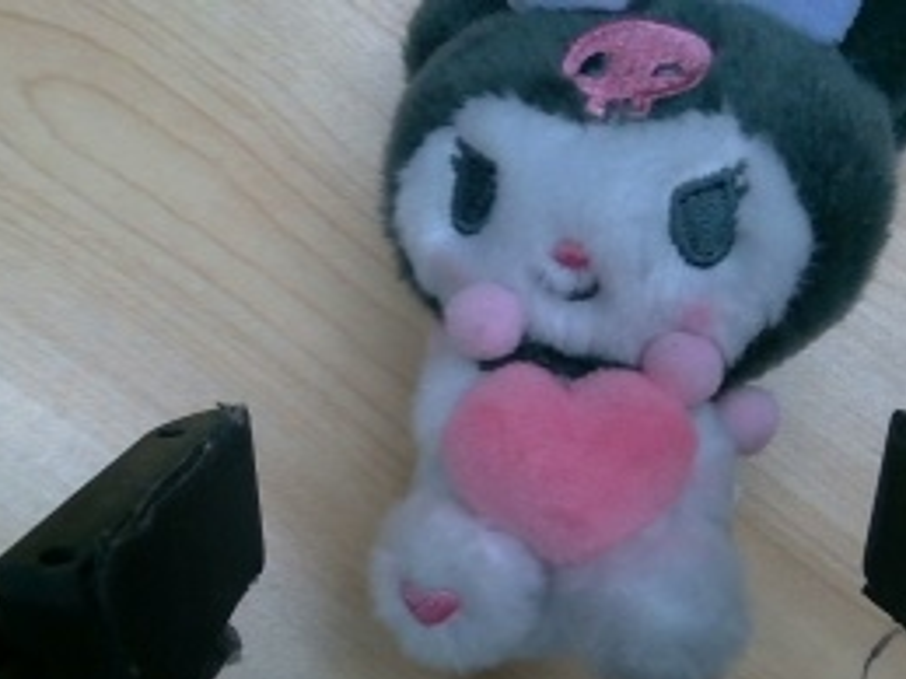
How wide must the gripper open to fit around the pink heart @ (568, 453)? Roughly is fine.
~3 centimeters.

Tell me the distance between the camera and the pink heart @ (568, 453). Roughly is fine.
~9 centimeters.

